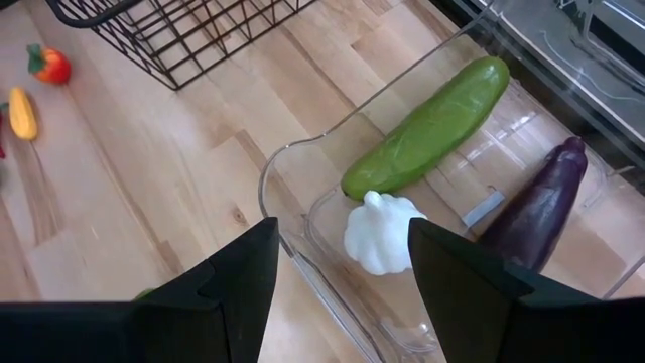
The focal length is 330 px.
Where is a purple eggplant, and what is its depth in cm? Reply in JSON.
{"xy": [533, 197], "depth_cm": 23.2}
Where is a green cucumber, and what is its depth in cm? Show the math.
Position in the image: (428, 127)
Opposite edges: (353, 199), (507, 67)
Apparent span = √((507 − 353)² + (199 − 67)²) = 203 px
Real span ≈ 15.8 cm
Distance = focal length × real span / apparent span = 330 × 15.8 / 203 = 25.7 cm
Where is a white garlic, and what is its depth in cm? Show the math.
Position in the image: (381, 232)
Opposite edges: (369, 273), (393, 196)
Apparent span = √((393 − 369)² + (273 − 196)²) = 81 px
Real span ≈ 5.7 cm
Distance = focal length × real span / apparent span = 330 × 5.7 / 81 = 23.2 cm
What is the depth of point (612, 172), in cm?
26.5
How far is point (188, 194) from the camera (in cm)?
28.8
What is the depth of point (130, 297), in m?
0.27
